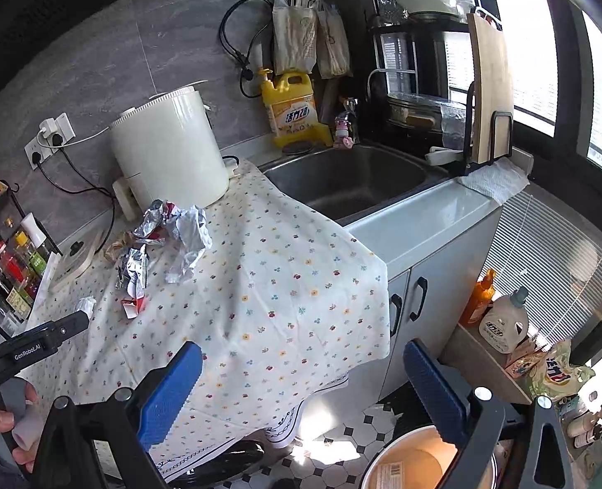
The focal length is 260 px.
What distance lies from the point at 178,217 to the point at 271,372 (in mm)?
280

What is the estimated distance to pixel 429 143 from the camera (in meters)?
0.491

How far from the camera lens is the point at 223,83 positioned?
0.582 meters

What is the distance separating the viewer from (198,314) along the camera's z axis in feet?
0.947

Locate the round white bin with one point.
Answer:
[418,478]

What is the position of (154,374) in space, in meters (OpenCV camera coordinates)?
(-0.054, 0.046, 0.072)

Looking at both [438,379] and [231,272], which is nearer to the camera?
[438,379]

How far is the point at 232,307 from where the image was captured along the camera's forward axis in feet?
0.919

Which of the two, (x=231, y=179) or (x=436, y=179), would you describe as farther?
(x=231, y=179)

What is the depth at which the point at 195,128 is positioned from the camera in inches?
16.51

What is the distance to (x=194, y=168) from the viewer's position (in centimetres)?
44.8

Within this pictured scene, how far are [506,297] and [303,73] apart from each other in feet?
2.874

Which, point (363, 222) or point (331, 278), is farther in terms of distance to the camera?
point (363, 222)

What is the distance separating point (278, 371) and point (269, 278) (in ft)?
0.380

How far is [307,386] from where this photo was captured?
0.323 m

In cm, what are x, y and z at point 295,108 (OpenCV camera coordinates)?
(-1.6, -38.1, 63.8)

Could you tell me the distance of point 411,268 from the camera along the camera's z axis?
362 millimetres

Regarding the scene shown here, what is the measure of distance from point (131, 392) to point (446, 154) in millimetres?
512
